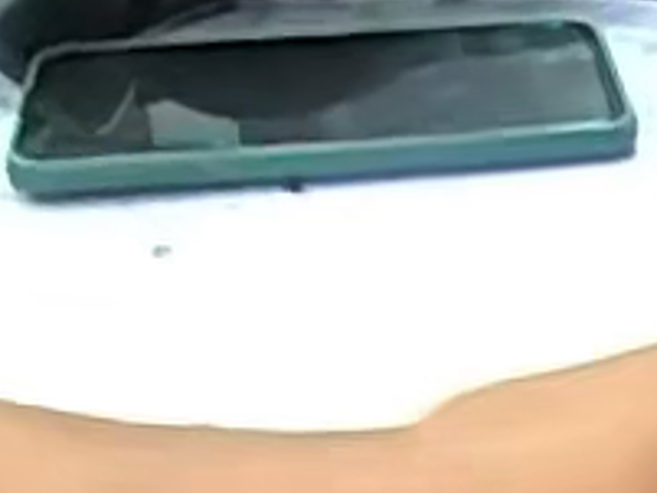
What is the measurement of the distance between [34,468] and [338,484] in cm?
3.7

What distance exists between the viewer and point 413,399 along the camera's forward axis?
491mm

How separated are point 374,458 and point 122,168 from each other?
0.252 metres

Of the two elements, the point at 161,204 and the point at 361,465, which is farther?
the point at 161,204

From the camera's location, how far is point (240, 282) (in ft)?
1.545

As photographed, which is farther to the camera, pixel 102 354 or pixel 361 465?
pixel 102 354

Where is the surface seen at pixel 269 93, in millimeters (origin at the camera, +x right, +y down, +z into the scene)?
(-17, -44, 547)

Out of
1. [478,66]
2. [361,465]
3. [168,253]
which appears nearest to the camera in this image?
[361,465]

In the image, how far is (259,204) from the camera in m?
0.481

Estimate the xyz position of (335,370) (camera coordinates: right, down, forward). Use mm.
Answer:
(2, 31, 483)

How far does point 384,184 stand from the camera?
482 mm

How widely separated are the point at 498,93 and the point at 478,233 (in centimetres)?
3.9

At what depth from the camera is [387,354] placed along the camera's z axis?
1.592 feet

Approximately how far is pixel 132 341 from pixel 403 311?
6.8 cm

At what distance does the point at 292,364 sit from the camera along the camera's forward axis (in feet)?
1.576

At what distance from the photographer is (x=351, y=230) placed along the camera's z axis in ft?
1.578

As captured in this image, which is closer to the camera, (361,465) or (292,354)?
(361,465)

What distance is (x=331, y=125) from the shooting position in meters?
0.531

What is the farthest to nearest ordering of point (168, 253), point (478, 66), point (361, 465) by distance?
point (478, 66) > point (168, 253) > point (361, 465)

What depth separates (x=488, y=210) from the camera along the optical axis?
19.02 inches

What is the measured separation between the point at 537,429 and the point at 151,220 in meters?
0.237

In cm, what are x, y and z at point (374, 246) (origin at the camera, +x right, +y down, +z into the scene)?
(1.2, 0.0, 48.1)

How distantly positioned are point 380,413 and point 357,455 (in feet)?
0.814
